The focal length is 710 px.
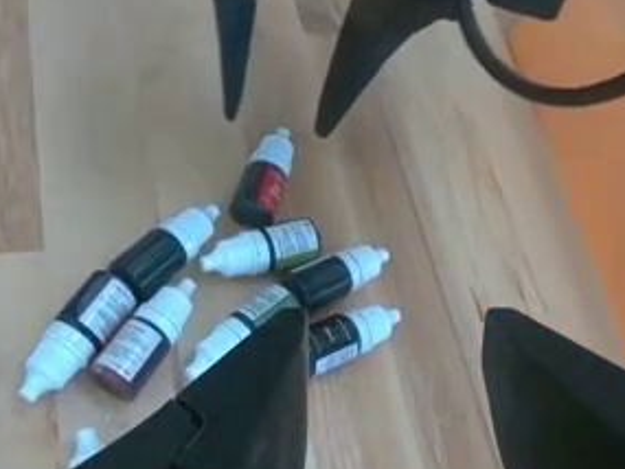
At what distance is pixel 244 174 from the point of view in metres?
0.296

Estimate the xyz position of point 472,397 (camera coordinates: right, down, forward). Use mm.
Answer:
(67, 68, 300)

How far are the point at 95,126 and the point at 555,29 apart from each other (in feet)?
0.856

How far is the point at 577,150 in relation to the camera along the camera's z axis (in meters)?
0.397

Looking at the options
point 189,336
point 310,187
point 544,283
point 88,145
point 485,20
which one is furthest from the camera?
point 485,20

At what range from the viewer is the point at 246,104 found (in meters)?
0.329

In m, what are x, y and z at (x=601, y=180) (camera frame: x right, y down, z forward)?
(0.161, -0.030, 0.392)

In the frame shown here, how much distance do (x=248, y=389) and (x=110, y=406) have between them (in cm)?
18.6

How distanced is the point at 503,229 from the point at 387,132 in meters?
0.075

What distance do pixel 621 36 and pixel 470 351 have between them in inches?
9.86

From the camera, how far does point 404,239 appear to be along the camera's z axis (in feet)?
1.067

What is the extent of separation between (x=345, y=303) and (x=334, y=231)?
3.4 cm

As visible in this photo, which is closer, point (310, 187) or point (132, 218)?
point (132, 218)

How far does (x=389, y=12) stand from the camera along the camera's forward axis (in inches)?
10.66

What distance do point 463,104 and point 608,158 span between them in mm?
94

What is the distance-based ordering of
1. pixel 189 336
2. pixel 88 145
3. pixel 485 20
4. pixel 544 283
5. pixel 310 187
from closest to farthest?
1. pixel 189 336
2. pixel 88 145
3. pixel 310 187
4. pixel 544 283
5. pixel 485 20

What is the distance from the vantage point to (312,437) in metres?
0.269

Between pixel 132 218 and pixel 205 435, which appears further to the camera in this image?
pixel 132 218

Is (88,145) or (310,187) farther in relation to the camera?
(310,187)

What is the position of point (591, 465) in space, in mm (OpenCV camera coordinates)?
(28, 23, 72)

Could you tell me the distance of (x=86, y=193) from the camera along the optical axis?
281mm

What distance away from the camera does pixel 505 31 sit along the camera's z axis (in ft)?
1.385

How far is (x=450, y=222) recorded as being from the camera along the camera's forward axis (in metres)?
0.340
